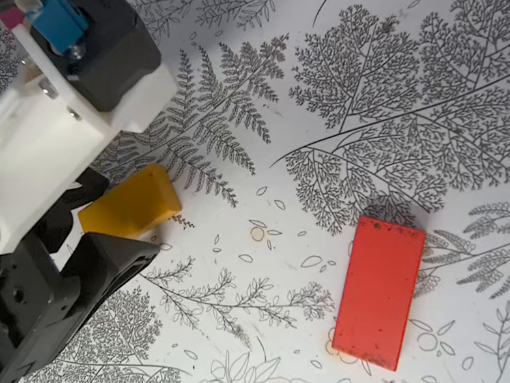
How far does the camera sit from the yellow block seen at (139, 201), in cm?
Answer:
Somewhere near 25.3 cm.
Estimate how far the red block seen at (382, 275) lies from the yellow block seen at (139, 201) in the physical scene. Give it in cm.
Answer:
Looks like 13.5 cm.
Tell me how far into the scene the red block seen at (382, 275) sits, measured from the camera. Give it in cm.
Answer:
Maybe 19.8 cm.
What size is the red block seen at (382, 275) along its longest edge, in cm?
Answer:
That's around 5.9 cm.
